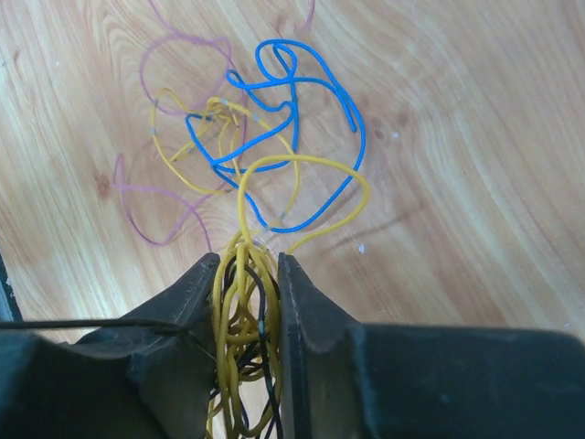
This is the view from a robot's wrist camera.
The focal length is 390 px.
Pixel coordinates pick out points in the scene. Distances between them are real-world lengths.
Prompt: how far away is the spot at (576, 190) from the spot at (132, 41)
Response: Estimated: 23.5 cm.

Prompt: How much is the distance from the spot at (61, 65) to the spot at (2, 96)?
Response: Roughly 6.7 cm in a straight line.

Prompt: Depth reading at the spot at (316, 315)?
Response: Roughly 8.8 cm.

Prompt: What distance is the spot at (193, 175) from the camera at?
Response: Roughly 21.1 cm.

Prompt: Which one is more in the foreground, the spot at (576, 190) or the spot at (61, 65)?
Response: The spot at (576, 190).

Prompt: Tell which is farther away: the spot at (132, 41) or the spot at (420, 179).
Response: The more distant is the spot at (132, 41).

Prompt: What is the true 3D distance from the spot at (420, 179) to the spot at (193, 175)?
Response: Roughly 11.6 cm.

